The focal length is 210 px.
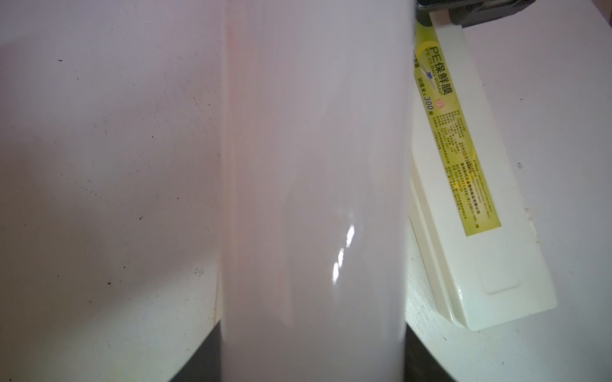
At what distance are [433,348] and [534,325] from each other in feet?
0.33

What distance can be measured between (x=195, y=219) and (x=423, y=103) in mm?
219

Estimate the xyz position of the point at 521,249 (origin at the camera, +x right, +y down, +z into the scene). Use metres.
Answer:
(0.168, 0.045, 0.166)

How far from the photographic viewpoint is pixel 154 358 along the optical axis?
7.00 inches

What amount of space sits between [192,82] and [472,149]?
26.5cm

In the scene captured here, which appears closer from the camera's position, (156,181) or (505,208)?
(505,208)

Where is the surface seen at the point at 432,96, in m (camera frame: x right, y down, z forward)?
(0.102, -0.069, 0.174)

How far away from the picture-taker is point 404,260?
19.0 centimetres

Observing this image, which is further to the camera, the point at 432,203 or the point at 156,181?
the point at 156,181

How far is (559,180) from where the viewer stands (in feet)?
0.72

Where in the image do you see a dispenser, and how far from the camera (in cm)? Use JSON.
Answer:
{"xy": [463, 165], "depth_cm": 16.9}

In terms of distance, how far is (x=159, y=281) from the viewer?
0.615ft

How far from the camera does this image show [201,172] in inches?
8.04

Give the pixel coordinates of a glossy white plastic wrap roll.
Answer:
(315, 198)

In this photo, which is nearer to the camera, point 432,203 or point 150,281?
point 432,203

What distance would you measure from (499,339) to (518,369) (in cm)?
2.9

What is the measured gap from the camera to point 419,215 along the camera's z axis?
17.9 cm

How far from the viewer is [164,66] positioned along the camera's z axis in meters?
0.22

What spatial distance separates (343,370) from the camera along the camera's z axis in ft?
0.20
